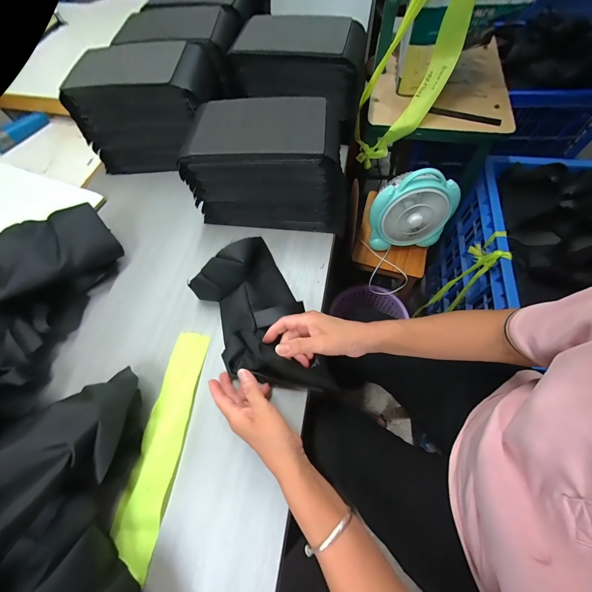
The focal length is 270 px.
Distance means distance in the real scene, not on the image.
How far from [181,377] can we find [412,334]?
0.355 meters

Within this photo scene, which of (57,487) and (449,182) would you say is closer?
(57,487)

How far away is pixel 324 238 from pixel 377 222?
310 mm

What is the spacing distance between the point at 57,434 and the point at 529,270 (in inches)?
35.32

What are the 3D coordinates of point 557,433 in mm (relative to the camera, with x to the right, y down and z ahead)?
(225, 118, 233)

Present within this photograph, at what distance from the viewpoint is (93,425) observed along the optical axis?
12.99 inches

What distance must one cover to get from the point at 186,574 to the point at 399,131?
0.894 m

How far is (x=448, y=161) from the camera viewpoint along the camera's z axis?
131.0 centimetres

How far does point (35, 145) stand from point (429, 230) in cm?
113.2

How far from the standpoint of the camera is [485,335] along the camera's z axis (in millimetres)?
372

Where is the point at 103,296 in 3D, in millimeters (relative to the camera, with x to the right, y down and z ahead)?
(-362, 2, 509)

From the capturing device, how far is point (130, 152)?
23.98 inches

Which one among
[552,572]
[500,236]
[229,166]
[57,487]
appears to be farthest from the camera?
[500,236]

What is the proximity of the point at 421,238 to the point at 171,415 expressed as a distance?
0.791 m

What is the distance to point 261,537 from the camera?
0.348 meters

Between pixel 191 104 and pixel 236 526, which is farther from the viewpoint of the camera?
pixel 191 104

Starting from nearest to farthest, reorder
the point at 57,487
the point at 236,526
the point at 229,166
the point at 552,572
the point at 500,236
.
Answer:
the point at 552,572
the point at 57,487
the point at 236,526
the point at 229,166
the point at 500,236

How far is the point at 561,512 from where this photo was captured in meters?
0.217

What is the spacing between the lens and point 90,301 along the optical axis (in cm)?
50.6

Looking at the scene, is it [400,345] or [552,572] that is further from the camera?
[400,345]

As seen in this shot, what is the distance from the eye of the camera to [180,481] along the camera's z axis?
0.368 metres

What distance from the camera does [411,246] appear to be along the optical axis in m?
0.848

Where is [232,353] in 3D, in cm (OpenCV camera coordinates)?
(-10.0, 8.9, 42.2)
